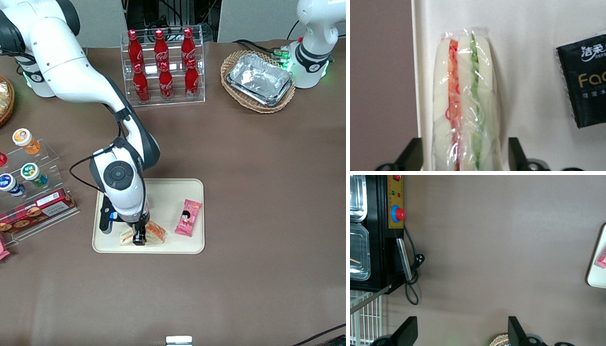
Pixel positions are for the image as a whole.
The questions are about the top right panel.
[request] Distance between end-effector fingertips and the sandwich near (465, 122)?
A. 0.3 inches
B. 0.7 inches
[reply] B
